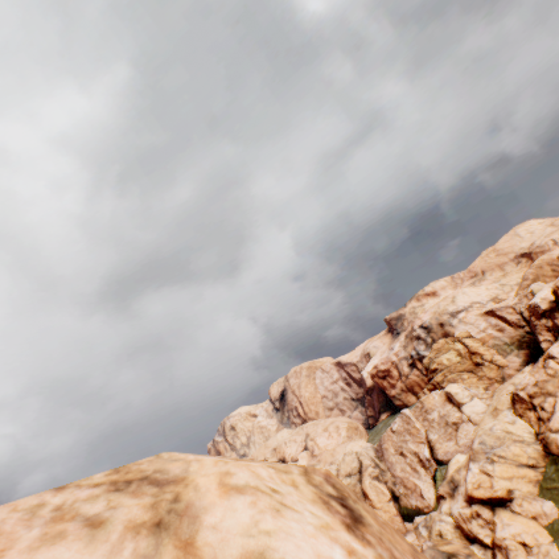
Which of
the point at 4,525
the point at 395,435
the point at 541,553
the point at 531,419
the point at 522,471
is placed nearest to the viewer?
the point at 4,525

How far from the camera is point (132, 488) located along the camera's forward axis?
3091 millimetres

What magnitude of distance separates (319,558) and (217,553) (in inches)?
25.5

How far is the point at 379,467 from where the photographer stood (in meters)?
40.1

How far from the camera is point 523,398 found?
111ft

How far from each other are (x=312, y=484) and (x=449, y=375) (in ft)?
143

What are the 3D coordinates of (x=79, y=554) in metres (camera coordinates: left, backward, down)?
(1.23, -2.42, 1.70)

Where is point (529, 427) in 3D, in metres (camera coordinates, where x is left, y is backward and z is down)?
(-19.36, -32.98, 11.75)

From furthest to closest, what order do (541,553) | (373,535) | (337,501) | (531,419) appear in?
(531,419) → (541,553) → (337,501) → (373,535)

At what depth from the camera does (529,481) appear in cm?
2936

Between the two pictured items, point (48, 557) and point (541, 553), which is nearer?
point (48, 557)

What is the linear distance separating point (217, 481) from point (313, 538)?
2.77 ft

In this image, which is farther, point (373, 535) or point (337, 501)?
point (337, 501)

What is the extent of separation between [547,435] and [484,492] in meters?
5.98

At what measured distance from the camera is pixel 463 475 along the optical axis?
33.5 metres

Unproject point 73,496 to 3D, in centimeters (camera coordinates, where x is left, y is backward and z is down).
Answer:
(157, -302, 166)

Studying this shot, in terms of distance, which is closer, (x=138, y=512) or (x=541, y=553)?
(x=138, y=512)

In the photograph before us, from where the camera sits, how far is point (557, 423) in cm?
2974

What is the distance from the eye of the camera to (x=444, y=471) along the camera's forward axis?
37.2 meters

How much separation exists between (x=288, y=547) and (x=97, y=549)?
1.20 meters

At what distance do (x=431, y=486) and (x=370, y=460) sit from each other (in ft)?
19.4

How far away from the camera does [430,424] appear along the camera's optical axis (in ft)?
134

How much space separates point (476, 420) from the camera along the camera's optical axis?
124 feet
